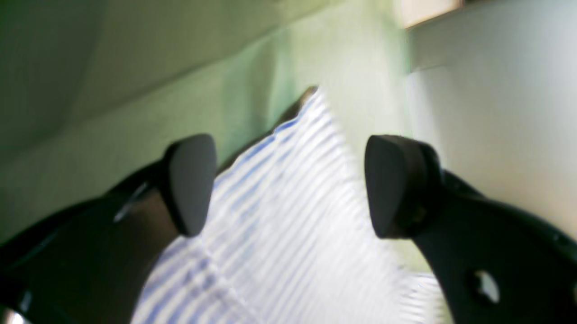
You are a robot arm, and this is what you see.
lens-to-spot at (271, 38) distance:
11.8 in
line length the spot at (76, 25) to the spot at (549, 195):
35.9 in
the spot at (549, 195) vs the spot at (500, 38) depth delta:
3.7 in
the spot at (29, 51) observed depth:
6.1 in
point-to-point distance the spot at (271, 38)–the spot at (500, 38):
20.1 in
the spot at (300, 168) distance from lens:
12.9 in
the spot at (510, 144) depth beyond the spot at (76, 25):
16.3 in
